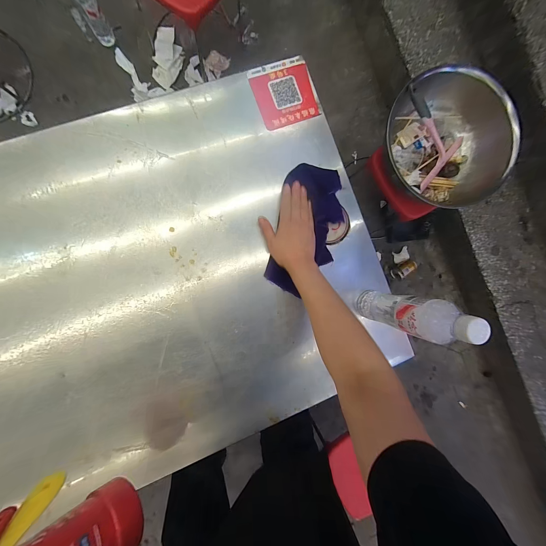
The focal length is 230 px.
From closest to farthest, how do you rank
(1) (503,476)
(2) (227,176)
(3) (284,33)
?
(2) (227,176), (3) (284,33), (1) (503,476)

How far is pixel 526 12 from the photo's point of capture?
72.7cm

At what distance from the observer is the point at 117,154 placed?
431 millimetres

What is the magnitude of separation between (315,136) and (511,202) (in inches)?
35.07

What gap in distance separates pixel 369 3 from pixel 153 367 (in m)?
1.378

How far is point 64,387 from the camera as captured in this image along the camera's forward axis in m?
0.421

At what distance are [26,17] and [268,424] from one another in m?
1.529

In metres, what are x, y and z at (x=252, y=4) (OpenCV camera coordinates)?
(-0.078, -1.024, 0.877)

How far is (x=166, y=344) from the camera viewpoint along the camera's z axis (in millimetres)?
446

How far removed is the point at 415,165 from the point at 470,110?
19.2 centimetres

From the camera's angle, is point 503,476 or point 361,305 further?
point 503,476

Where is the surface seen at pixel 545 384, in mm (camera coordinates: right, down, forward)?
(1032, 421, 869)

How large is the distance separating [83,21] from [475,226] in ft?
5.291

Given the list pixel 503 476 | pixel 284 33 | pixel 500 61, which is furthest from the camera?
pixel 503 476

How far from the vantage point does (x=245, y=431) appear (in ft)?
1.505

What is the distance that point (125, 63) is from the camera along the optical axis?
2.842 feet

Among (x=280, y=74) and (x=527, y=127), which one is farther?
(x=527, y=127)

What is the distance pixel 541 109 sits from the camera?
744 mm

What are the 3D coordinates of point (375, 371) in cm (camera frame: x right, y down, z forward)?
(12.9, 12.4, 29.0)

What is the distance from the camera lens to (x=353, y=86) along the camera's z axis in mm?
933

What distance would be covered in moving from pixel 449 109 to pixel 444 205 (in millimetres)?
282

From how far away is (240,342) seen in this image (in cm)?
45.9

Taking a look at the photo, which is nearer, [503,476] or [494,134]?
[494,134]
